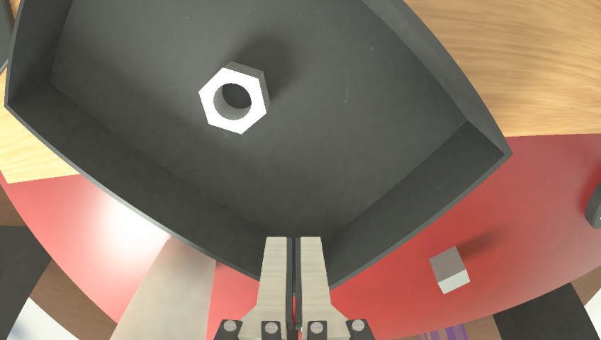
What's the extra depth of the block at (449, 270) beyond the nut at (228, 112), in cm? 6.6
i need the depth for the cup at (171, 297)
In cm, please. 16.6
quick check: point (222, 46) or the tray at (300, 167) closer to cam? point (222, 46)
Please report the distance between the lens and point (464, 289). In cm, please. 27.2
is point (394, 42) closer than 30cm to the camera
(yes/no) Yes
